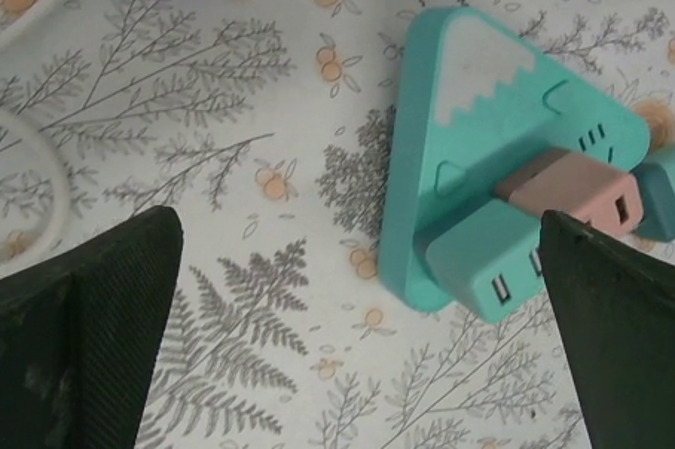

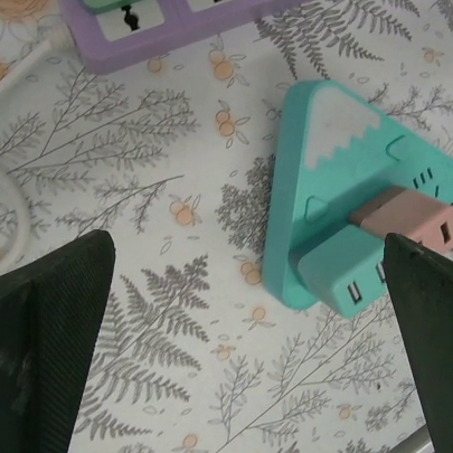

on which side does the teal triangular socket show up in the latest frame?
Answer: right
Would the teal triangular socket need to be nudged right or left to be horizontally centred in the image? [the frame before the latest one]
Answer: left
